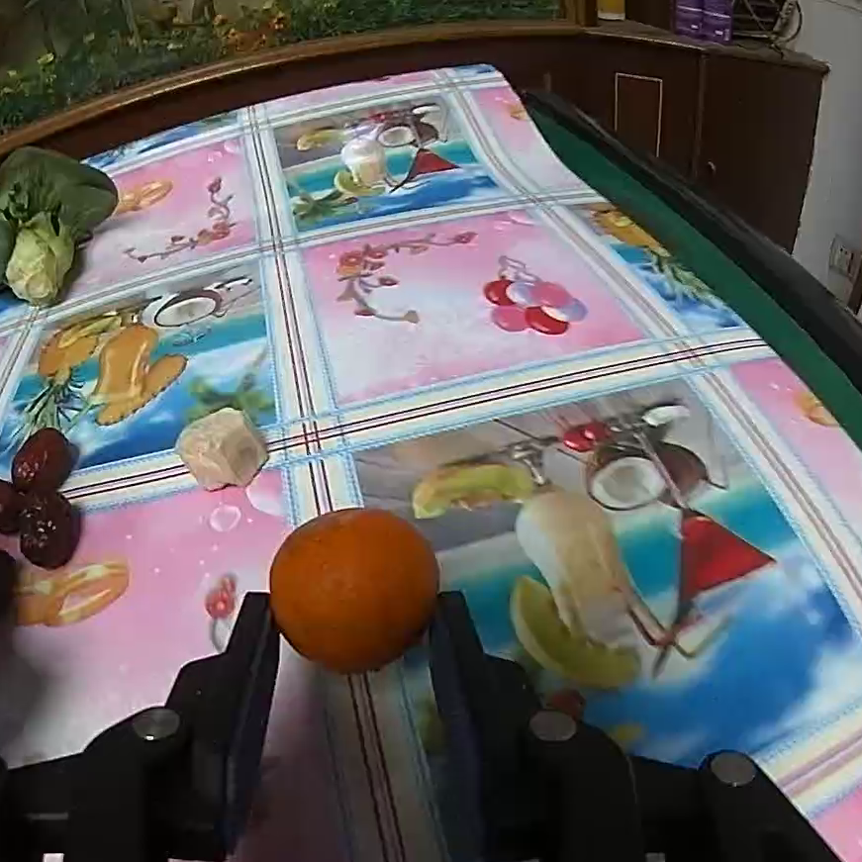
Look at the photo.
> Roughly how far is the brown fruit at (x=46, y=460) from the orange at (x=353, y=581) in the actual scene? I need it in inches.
Approx. 5.2 in
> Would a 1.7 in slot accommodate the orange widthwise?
Yes
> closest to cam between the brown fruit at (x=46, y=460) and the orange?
The orange
